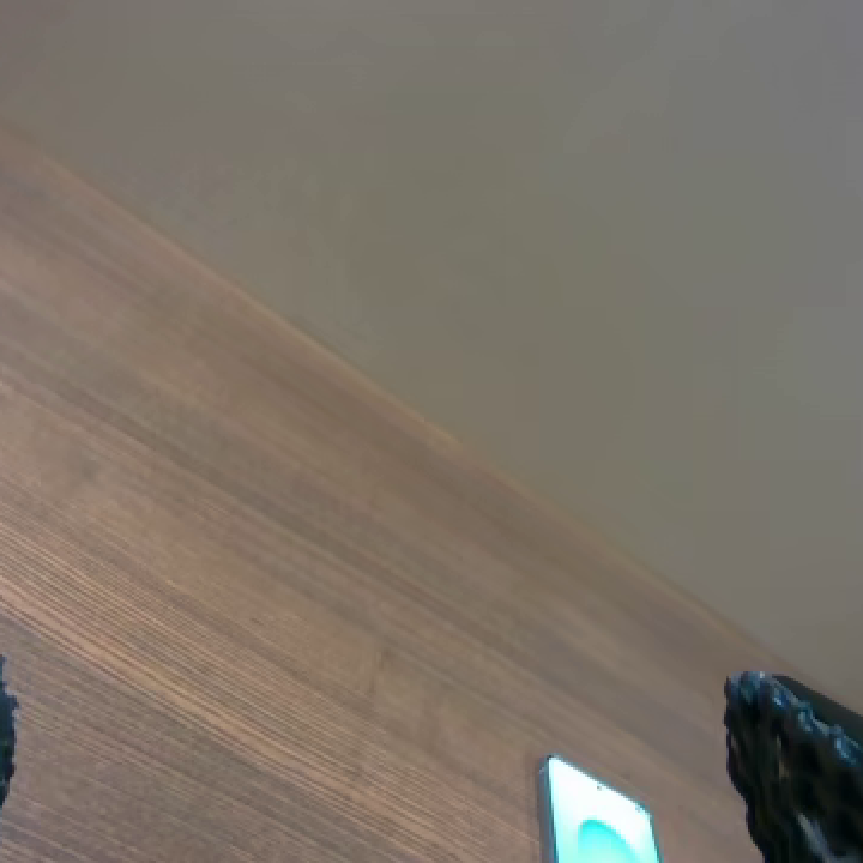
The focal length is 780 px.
the phone up/down from approach axis (gripper frame): down: 10.3 inches
fingertip-to-phone lateral offset: right: 3.9 inches
gripper advance to level with the phone: 7.1 inches
